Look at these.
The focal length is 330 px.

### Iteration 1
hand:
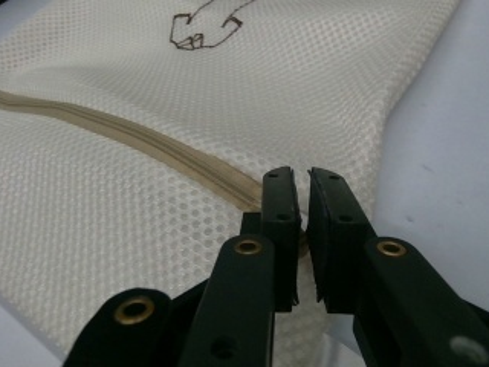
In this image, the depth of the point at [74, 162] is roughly 161 mm.
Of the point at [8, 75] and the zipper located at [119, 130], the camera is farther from the point at [8, 75].

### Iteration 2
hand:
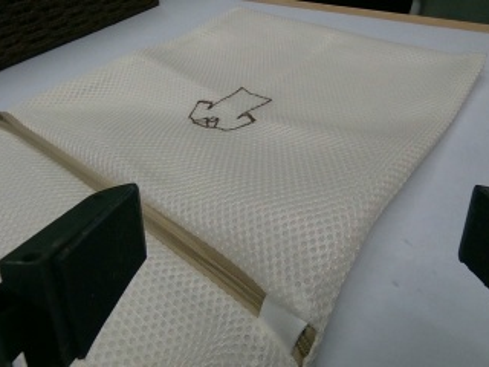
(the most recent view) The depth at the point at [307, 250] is 143 mm.
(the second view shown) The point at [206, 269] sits 160 mm from the camera.

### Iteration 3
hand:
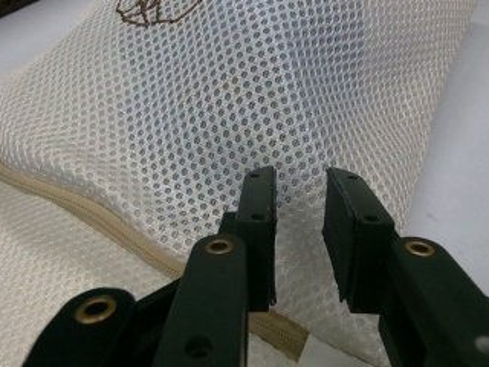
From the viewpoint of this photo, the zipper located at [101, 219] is 151 mm away.
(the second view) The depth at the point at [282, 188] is 179 mm.
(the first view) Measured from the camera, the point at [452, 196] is 127 mm away.

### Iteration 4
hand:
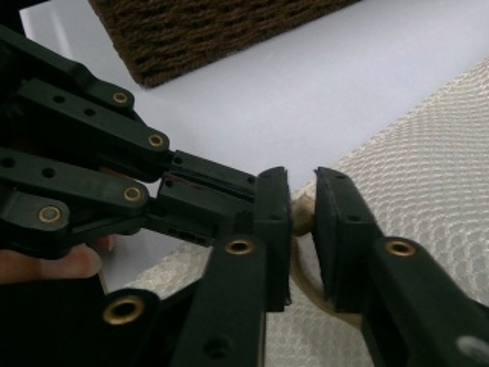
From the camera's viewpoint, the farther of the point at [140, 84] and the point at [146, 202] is the point at [140, 84].
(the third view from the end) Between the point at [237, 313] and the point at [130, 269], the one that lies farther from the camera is the point at [237, 313].
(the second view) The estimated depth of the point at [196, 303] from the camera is 152 mm.
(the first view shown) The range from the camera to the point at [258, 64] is 191 mm.
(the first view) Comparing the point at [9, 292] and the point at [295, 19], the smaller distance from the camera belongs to the point at [9, 292].
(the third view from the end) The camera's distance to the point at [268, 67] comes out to 313 mm.
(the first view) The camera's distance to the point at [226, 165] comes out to 123 mm.
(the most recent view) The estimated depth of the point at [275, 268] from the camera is 76 mm.
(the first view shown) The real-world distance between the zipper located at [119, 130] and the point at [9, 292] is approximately 80 mm.
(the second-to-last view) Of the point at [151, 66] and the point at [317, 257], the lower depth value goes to the point at [317, 257].
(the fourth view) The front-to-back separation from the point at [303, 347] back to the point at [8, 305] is 52 mm.
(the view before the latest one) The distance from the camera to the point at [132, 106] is 167 mm.
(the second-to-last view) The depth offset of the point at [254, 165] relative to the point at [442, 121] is -53 mm.
